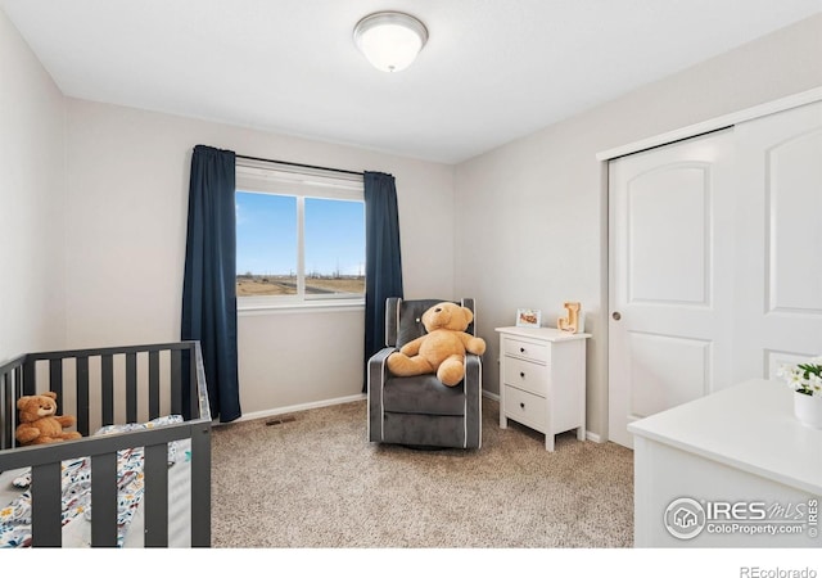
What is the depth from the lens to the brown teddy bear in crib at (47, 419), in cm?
166.4
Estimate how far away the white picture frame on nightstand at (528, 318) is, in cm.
305.3
